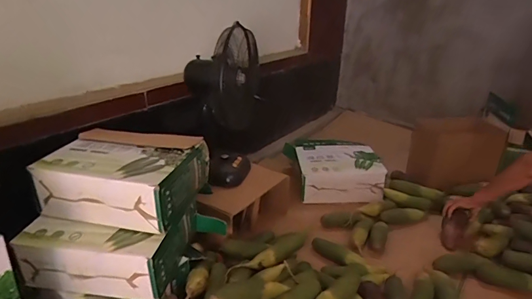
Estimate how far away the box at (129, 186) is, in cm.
101.9
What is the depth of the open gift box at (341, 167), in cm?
173.3
